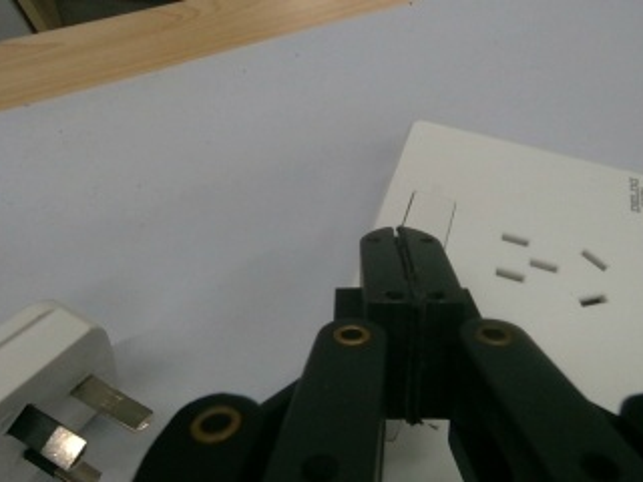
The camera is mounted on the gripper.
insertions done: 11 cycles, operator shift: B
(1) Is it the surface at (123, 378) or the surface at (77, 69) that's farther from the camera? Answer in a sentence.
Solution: Of the surface at (123, 378) and the surface at (77, 69), the more remote from the camera is the surface at (77, 69).
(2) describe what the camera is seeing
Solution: A black gripper is over a white wall-socket plate on a pale surface, with a white plug at the lower left and a strip of light wood along the top left.
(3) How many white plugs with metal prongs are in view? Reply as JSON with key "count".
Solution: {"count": 1}
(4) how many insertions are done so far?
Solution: 11 cycles
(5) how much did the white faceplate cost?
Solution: The photo doesn't show a price, so I can't tell.
